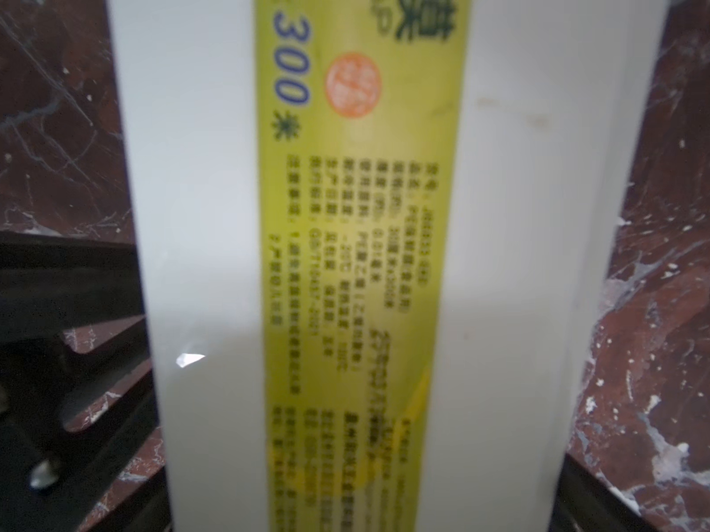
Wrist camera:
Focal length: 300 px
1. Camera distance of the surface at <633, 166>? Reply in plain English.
The surface at <633, 166> is at a depth of 124 mm.
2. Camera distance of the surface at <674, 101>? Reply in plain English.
The surface at <674, 101> is at a depth of 117 mm.
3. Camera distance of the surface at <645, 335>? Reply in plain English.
The surface at <645, 335> is at a depth of 137 mm.
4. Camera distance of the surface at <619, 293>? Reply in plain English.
The surface at <619, 293> is at a depth of 135 mm.
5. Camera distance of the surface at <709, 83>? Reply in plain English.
The surface at <709, 83> is at a depth of 114 mm.
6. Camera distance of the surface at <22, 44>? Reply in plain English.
The surface at <22, 44> is at a depth of 161 mm.
